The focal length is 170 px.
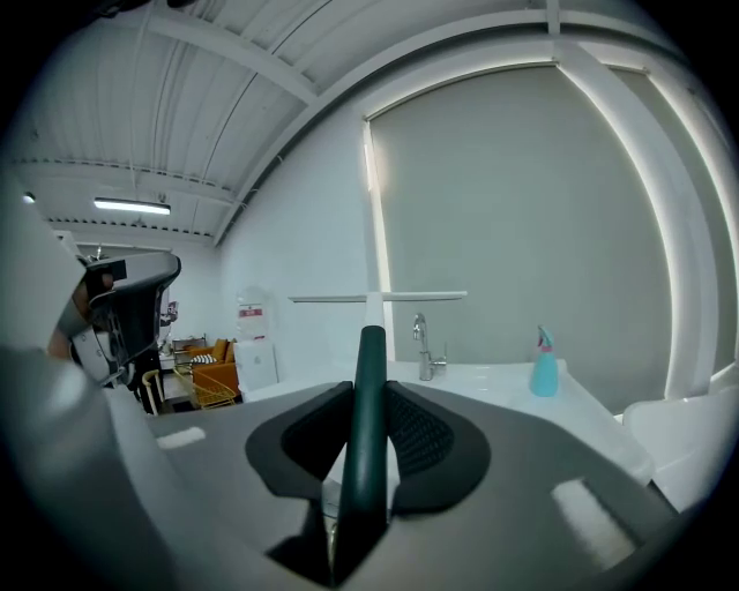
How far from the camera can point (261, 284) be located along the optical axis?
153.8 centimetres

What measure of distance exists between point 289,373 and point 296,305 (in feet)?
1.86

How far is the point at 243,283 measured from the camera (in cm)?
188.3

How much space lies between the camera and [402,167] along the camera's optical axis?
89.8cm

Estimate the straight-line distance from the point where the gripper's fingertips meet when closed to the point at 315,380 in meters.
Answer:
0.74

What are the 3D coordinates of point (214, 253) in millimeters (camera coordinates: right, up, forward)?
(-3351, 879, 2929)

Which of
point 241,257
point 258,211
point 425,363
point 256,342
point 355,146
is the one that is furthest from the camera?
point 241,257

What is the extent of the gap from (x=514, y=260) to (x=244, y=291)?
1797mm

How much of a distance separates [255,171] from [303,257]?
1.45 m

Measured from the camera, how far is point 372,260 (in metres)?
0.88

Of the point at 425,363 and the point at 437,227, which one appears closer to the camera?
the point at 425,363

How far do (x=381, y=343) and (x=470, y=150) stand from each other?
1.08m

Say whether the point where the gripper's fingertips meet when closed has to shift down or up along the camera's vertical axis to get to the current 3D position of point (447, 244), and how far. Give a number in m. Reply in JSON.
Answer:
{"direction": "up", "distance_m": 0.291}

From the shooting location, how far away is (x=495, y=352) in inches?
25.16

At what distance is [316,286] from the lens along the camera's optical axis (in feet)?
3.45

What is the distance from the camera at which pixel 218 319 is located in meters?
2.84

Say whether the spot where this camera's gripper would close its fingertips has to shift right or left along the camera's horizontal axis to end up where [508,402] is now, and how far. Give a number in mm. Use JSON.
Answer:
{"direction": "right", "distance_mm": 411}

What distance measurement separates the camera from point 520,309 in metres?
0.59

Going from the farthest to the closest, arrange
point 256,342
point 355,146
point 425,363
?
point 256,342
point 355,146
point 425,363

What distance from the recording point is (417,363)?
69.4 centimetres

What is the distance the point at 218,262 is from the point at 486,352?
448.3 cm

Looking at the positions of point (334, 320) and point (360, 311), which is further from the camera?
point (334, 320)

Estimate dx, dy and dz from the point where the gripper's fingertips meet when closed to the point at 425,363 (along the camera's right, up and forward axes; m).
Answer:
(0.204, -0.198, 0.496)

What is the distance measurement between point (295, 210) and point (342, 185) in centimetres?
50.7

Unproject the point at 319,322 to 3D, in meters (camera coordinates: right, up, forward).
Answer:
(-0.319, -0.171, 1.033)

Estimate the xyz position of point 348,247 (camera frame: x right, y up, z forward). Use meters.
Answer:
(-0.126, 0.252, 0.915)

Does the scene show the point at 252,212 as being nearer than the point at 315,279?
No
